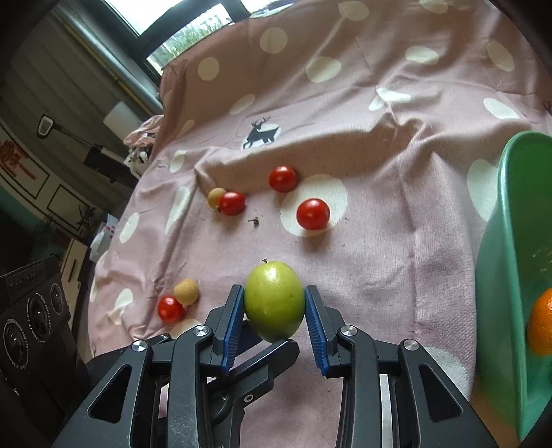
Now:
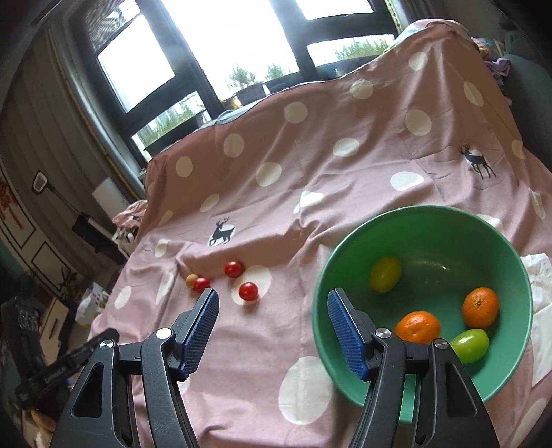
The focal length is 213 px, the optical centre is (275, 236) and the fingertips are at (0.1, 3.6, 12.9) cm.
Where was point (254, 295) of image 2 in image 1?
[324, 222]
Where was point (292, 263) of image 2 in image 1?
[386, 175]
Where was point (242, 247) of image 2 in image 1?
[300, 146]
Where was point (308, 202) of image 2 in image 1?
[393, 98]
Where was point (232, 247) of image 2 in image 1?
[282, 146]
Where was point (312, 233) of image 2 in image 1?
[415, 134]
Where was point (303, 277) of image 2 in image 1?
[410, 200]
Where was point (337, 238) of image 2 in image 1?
[452, 150]
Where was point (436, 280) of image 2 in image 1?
out of view
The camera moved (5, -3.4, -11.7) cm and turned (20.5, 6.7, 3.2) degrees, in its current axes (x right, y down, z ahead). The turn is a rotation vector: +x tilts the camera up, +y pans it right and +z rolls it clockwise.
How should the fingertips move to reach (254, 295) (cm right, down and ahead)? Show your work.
Same point in image 1: (324, 222)
Lens distortion: small
Without the rotation = (324, 222) rotated by (-20.5, -6.7, -3.2) degrees = (301, 297)
Shift in x = 301 - 254 = 47 px
Pixels from centre = 301 - 275 = 26 px
Depth = (focal length * move right - pixels from centre * move ahead) / shift = (213 * 5 - 26 * (-11.7)) / 47 = (1065 - (-304.2)) / 47 = 1369.2 / 47 = 29.1 cm
Right of the camera ≈ -2.8 cm
Down from the camera ≈ 8.4 cm
Offset = (right, down, depth) - fingertips = (-2.8, 8.4, 29.1) - (0.1, 3.6, 12.9) = (-2.9, 4.8, 16.2) cm
Between the fingers? no
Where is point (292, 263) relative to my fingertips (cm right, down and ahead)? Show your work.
Same point in image 1: (386, 175)
Lens distortion: too large to triangulate
Estimated depth ≈ 29.7 cm
Right of the camera = (x - centre x) * depth / focal length = (292 - 275) * 29.7 / 213 = 2.4 cm
Down from the camera = (y - centre y) * depth / focal length = (263 - 236) * 29.7 / 213 = 3.8 cm
Offset = (right, down, depth) - fingertips = (2.4, 3.8, 29.7) - (0.1, 3.6, 12.9) = (2.3, 0.2, 16.8) cm
Between the fingers? no
